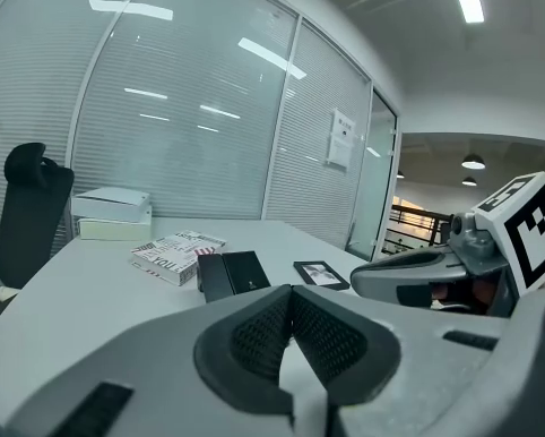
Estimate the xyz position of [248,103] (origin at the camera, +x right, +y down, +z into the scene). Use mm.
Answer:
(-153, -667, 873)

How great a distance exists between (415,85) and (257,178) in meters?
3.080

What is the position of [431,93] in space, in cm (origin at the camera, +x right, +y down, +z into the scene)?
(238.5, -186.7, 155.5)

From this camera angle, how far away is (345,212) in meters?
1.632

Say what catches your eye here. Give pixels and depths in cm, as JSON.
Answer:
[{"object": "telephone", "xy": [235, 272], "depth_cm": 30.9}]

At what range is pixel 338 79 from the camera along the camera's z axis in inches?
46.81

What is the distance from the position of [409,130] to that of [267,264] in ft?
9.379

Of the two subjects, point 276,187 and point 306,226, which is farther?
point 306,226

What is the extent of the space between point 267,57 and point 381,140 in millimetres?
1816

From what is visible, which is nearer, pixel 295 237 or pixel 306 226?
pixel 295 237

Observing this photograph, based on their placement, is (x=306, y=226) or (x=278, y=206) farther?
(x=306, y=226)

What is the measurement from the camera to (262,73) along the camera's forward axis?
856 millimetres

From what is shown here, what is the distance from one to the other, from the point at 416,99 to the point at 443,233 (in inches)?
82.11

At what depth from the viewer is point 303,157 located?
118.8 centimetres

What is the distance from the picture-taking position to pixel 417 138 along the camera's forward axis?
6.688 feet

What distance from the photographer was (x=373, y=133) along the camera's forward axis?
1716 millimetres

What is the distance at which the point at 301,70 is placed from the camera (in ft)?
3.226

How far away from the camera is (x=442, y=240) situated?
4.719 ft
